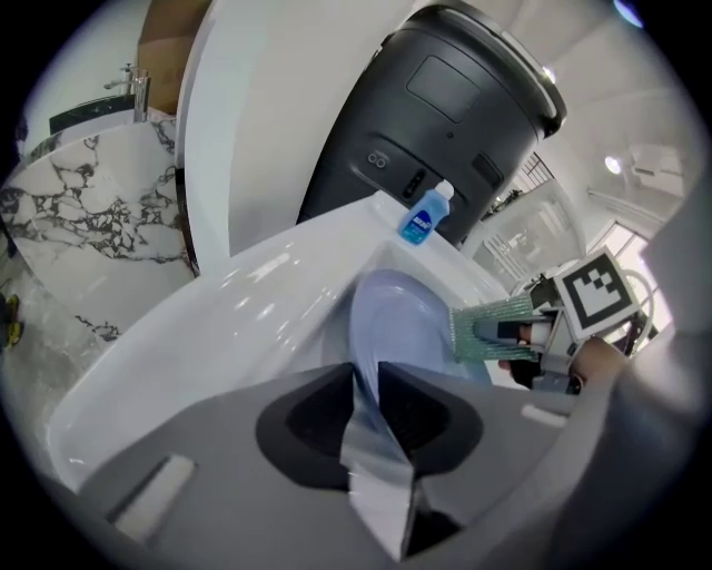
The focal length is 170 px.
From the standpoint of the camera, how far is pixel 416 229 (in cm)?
26.7

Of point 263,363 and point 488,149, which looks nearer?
point 263,363

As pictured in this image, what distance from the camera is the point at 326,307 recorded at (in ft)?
0.40

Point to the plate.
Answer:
[395,323]

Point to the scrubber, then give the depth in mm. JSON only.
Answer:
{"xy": [487, 332], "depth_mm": 168}

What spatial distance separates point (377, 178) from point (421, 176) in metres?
0.12

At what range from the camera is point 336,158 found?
38.4 cm

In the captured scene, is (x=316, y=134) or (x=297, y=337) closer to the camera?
(x=297, y=337)

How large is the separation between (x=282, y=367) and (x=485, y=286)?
410 mm

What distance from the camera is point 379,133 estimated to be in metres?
0.33

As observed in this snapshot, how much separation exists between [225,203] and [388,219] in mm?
294

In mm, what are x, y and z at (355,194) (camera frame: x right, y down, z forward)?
(-6, -250, 438)

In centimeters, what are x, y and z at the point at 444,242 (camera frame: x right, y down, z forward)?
(18.0, -8.5, 31.9)

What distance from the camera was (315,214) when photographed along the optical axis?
0.49 metres

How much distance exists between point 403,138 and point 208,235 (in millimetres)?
523

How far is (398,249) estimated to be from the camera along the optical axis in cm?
26.2

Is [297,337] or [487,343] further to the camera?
[487,343]

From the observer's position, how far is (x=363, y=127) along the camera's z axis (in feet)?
1.07

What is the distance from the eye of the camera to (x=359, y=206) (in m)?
0.23
